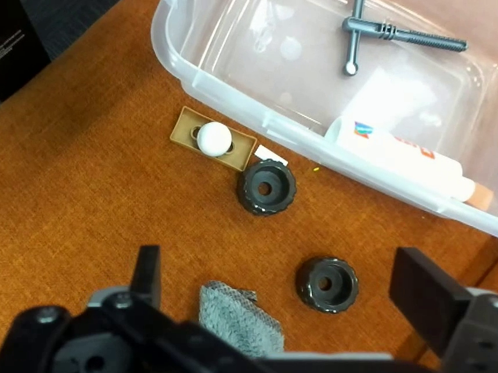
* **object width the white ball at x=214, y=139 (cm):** 3.7
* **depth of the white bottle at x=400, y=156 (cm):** 42.4
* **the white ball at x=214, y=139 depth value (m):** 0.433
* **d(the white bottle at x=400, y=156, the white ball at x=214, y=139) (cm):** 18.6
